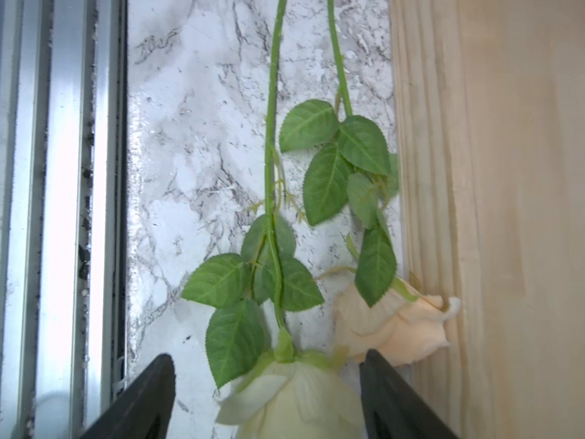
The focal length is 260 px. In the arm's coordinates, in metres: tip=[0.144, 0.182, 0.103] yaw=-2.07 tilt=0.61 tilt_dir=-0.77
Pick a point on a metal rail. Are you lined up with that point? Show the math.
Metal rail: at (63, 200)
Where the gripper would land if lowered straight down: (246, 318)
Error right in the picture ≈ -0.125 m
Error up in the picture ≈ 0.074 m
Picture right, in the arm's axes = (cos(yaw), sin(yaw)) = (cos(-2.07), sin(-2.07)) = (-0.479, -0.878)
Picture up, in the arm's axes = (-sin(yaw), cos(yaw)) = (0.878, -0.479)
Move = error right × picture right + error up × picture up = -0.125 × (-0.479, -0.878) + 0.074 × (0.878, -0.479) = (0.125, 0.074) m
New position = tip + move = (0.144, 0.182) + (0.125, 0.074) = (0.269, 0.256) m
Distance to move = √(0.125² + 0.074²) = 0.145 m
Lined up (within 0.02 m)? 0.145 ≥ 0.02, so no
